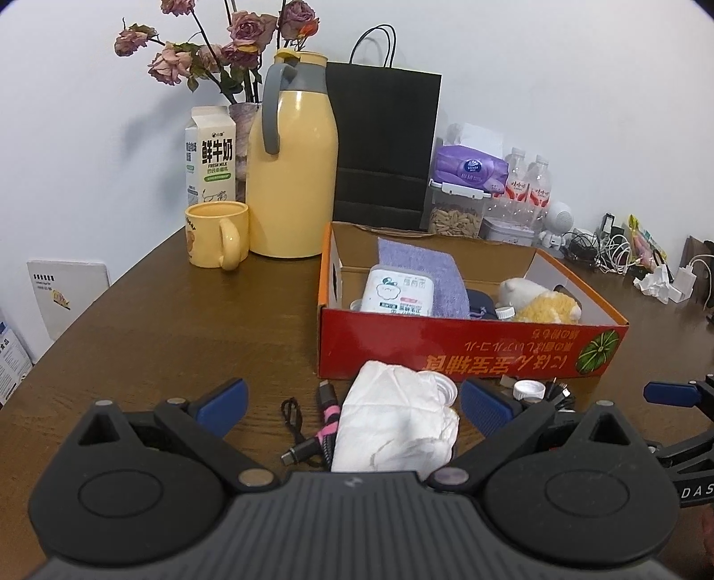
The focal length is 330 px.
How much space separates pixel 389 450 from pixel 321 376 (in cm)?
10.6

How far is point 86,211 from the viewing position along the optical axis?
67.5cm

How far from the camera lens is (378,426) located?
200mm

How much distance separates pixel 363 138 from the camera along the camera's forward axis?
0.547 metres

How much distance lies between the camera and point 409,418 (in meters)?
0.210

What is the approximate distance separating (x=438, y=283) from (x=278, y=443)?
223 millimetres

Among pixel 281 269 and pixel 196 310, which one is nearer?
pixel 196 310

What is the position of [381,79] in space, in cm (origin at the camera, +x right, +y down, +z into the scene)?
(4.6, -38.5, 49.5)

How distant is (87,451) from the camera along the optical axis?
0.053 meters

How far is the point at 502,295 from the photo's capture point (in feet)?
1.309

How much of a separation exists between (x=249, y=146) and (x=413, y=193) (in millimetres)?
305

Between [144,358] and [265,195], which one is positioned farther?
[265,195]

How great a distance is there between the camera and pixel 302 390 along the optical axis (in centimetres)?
26.4

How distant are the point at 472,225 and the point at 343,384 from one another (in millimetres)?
449

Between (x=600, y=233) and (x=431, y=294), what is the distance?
774 mm

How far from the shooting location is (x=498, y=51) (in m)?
0.534

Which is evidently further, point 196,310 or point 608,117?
point 608,117

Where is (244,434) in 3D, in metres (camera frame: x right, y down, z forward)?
(-0.080, 0.097, 0.216)

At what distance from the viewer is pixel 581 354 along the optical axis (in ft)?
0.919

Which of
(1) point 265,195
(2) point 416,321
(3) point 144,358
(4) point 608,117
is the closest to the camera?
(2) point 416,321

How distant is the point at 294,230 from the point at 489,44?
0.595 meters

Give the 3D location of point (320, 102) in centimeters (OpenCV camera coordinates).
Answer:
(-5.0, -27.9, 41.6)

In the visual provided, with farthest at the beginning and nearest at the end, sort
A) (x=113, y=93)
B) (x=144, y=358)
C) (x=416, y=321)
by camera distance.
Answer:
(x=113, y=93) → (x=144, y=358) → (x=416, y=321)
